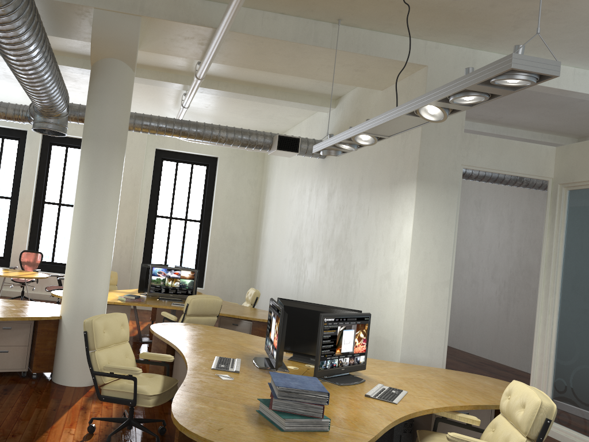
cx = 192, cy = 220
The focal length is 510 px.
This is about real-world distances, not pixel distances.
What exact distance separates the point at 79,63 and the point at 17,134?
15.7ft

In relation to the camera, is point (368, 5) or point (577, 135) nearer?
point (368, 5)

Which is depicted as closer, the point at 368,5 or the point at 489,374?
the point at 368,5

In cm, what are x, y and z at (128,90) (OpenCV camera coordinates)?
(-74, -152, 593)

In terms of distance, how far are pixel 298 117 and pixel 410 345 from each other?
5.46 metres

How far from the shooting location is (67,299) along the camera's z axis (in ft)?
18.8

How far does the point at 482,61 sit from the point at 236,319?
4.77m

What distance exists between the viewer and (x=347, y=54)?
599 centimetres

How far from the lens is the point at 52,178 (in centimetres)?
1848

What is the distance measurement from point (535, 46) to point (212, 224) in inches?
310

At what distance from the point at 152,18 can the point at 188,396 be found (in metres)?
4.11

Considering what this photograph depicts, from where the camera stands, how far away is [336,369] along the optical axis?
419cm

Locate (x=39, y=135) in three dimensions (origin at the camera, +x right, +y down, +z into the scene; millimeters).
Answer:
(-3643, -2031, 12131)

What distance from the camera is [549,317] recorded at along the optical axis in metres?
6.09

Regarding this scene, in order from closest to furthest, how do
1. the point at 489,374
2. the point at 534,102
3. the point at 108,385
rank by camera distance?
1. the point at 108,385
2. the point at 534,102
3. the point at 489,374

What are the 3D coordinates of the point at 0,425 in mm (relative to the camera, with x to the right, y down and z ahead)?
(-1642, 1741, 4355)

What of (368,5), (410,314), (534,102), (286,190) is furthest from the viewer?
(286,190)

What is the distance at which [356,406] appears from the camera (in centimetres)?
353

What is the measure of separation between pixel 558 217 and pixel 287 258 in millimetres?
4862

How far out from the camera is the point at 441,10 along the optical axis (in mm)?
5330

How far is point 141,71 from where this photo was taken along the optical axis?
826cm

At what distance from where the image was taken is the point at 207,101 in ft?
31.7

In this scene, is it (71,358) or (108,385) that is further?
(71,358)
